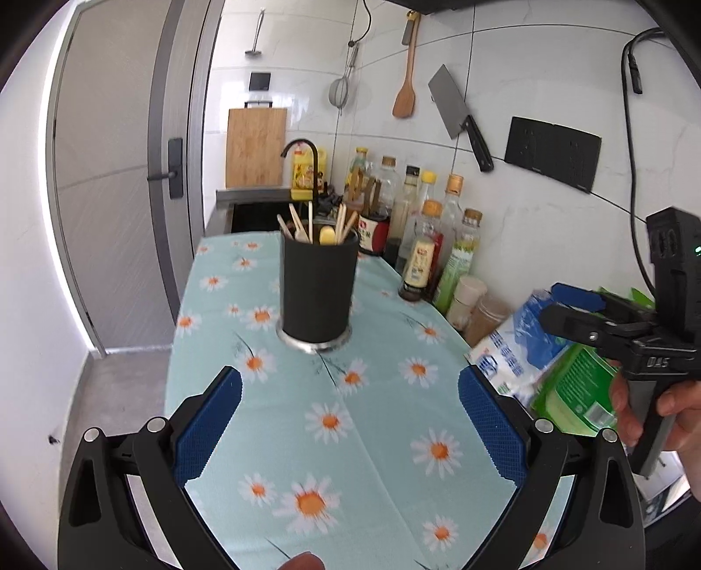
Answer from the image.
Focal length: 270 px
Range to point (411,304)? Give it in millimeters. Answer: 530 millimeters
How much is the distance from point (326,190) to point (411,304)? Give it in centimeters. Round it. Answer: 77 centimeters
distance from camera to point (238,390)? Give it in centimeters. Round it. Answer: 10 centimeters
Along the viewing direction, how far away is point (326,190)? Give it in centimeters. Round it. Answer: 110 centimeters
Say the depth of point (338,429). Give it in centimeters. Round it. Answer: 28 centimeters
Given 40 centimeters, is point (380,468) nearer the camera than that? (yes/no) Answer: yes
